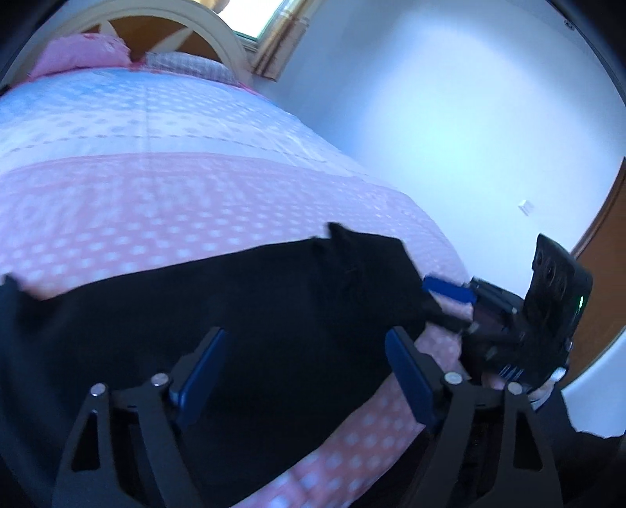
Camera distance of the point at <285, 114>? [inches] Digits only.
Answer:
37.3
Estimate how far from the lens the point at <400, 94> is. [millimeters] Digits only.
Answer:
1281
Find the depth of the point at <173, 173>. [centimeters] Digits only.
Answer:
24.4
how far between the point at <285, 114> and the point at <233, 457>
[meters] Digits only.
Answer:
1.177
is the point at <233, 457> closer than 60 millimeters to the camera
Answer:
No
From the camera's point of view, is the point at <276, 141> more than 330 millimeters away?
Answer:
Yes
